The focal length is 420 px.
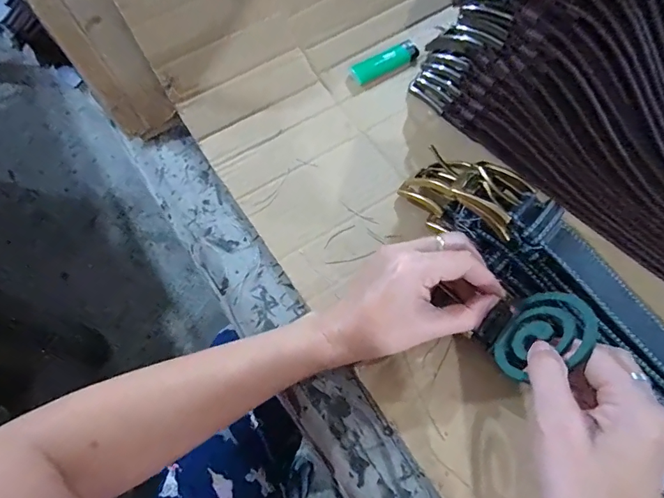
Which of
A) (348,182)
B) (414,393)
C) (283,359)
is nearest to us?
(283,359)

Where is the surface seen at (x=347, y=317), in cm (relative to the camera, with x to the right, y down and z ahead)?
(1.1, 4.9, 29.8)

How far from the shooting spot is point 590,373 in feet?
0.807

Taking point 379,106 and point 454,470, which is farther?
point 379,106

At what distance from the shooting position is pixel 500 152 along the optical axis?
1.366ft

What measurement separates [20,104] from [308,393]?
186.0cm

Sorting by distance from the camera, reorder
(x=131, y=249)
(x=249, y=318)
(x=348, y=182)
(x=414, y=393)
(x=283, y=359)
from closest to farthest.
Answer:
1. (x=283, y=359)
2. (x=414, y=393)
3. (x=249, y=318)
4. (x=348, y=182)
5. (x=131, y=249)

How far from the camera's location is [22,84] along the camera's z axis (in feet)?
5.344

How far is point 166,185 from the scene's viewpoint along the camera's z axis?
0.419 meters

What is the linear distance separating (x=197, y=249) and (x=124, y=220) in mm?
1111

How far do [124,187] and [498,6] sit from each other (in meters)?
1.349

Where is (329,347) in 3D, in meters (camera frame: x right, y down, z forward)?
(-0.002, 0.069, 0.293)

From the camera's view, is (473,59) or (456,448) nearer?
(456,448)

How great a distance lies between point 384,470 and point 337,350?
3.67 inches

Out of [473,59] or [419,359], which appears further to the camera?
[473,59]

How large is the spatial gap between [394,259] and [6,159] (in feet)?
5.938

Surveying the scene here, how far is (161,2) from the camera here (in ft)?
1.286

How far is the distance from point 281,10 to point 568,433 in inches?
17.63

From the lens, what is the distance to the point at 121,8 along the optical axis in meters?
0.381

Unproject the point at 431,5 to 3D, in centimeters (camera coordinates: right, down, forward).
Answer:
(11.6, -28.6, 49.0)

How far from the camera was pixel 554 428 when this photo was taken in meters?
0.215

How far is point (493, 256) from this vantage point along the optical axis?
342 mm

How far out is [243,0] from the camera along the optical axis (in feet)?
1.387
